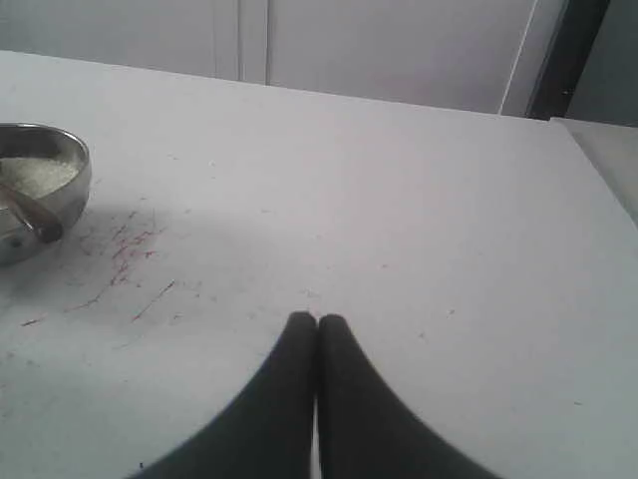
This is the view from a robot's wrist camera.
measured depth of the bowl at (75,191) (centimeters) = 36.6
measured depth of the surface at (471,421) (centimeters) = 30.3
measured depth of the surface at (162,410) (centimeters) = 29.5
measured depth of the surface at (253,37) (centimeters) = 95.7
